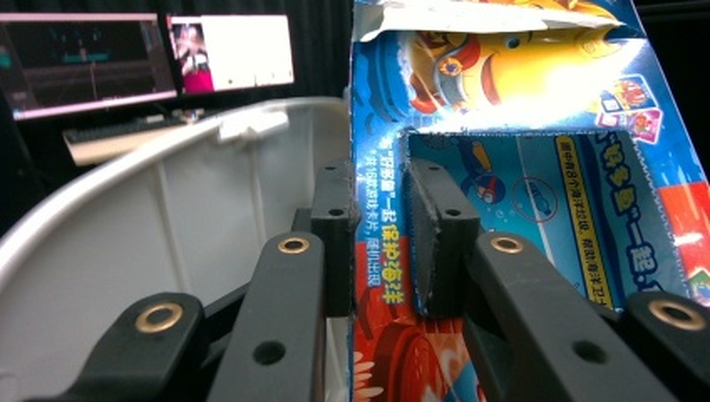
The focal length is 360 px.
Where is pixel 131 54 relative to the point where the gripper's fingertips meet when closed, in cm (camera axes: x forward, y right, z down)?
(149.4, -100.6, -65.6)

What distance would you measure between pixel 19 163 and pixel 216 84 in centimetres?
91.8

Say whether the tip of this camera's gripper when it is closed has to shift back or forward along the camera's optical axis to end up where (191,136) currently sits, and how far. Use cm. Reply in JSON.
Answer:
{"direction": "back", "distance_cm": 2.1}

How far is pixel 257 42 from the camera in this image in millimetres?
1944

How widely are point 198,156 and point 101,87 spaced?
1.867m

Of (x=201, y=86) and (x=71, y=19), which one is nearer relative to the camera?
(x=71, y=19)

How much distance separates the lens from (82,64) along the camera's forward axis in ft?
4.915

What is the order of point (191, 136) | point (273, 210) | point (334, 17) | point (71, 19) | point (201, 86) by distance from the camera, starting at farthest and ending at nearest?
point (334, 17) → point (201, 86) → point (71, 19) → point (273, 210) → point (191, 136)

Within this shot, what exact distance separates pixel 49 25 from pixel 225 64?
0.698 meters

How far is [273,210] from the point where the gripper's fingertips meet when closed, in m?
0.041

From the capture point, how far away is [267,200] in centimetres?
12.2

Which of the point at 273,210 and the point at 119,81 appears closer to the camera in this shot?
the point at 273,210

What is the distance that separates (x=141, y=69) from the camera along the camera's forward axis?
1647mm

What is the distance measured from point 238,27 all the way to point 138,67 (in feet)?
1.740

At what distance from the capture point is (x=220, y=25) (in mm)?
1806

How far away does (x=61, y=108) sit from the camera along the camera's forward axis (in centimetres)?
148.4

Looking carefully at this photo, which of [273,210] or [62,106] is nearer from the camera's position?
[273,210]

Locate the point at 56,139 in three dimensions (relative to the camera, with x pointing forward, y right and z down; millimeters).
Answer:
(1432, -1189, -244)

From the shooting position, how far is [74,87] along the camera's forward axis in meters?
1.496

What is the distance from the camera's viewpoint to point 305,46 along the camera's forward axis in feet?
7.055

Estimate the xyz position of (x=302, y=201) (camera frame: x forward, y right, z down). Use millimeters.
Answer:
(139, -20, 0)

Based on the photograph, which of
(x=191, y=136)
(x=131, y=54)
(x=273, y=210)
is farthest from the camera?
(x=131, y=54)

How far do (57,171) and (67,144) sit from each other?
212mm

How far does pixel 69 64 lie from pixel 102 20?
229mm

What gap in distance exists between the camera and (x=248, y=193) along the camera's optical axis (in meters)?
0.114

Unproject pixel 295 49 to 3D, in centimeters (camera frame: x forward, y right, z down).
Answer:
(212.0, -34.9, -88.8)
